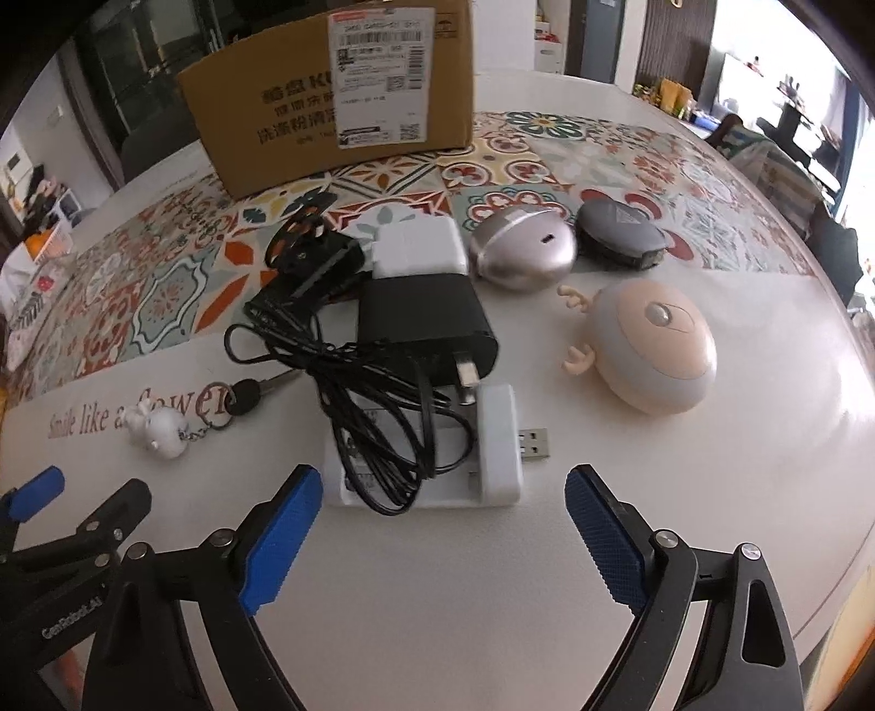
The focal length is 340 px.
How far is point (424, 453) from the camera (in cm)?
10.7
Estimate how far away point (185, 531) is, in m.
0.120
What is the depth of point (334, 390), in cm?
11.5
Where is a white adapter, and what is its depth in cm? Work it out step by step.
Position in the image: (420, 245)
Edge pixels: (371, 248), (463, 244)
Span in the image = sqrt((463 - 371)^2 + (248 - 244)^2) = 92 px
True span ≈ 4.4 cm
Distance = focal length * true span / span in the image = 340 * 4.4 / 92 = 16.3 cm
